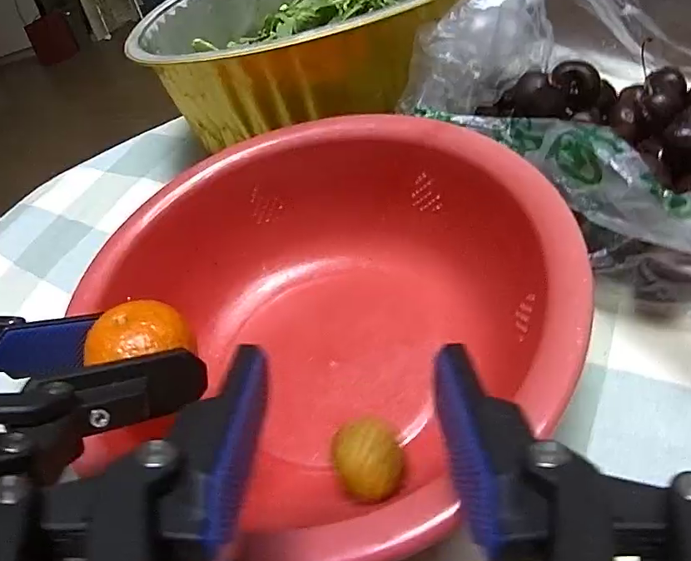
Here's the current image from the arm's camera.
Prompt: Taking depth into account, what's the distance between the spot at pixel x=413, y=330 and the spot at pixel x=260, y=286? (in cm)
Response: Straight line: 7.9 cm.

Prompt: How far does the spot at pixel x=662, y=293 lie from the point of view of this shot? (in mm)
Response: Roughly 179 mm.

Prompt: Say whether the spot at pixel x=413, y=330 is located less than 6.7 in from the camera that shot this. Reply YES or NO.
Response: NO

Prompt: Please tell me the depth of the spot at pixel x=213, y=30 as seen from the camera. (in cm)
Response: It's 37.9 cm away.

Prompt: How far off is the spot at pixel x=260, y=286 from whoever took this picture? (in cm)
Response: It's roughly 24.9 cm from the lens.

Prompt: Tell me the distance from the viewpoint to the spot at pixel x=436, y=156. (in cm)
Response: It's 21.3 cm away.

